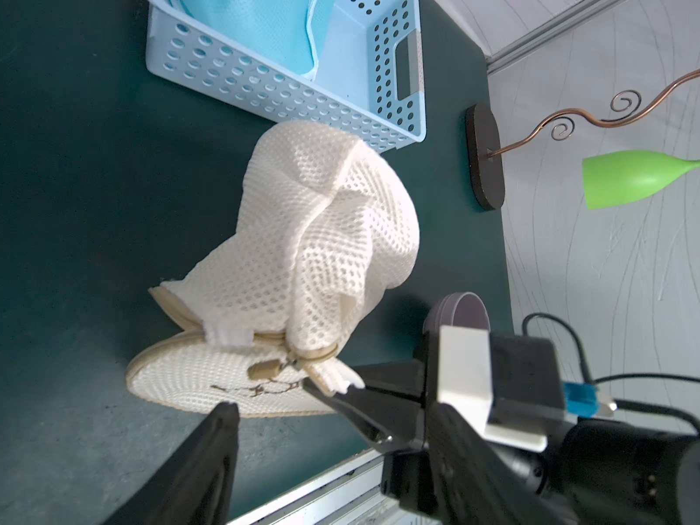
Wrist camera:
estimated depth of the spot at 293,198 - 14.3 centimeters
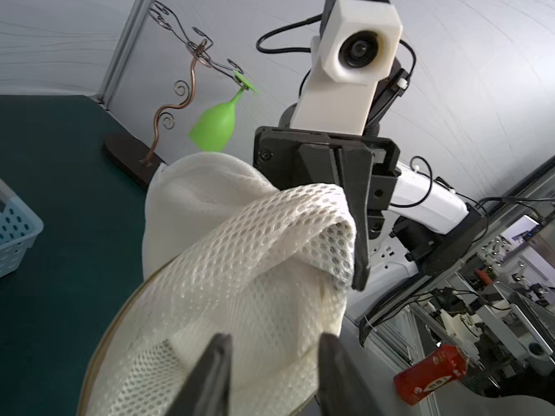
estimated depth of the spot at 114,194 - 60.4 centimeters
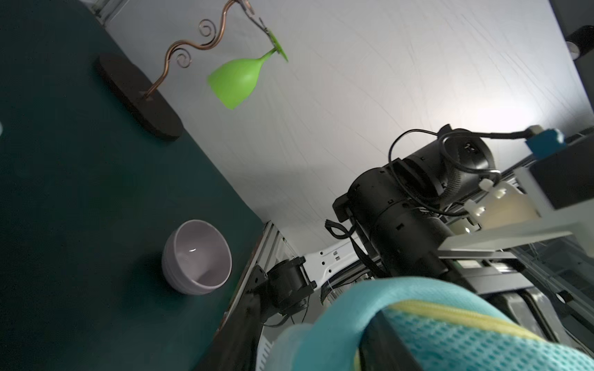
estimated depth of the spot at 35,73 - 38.5 centimeters
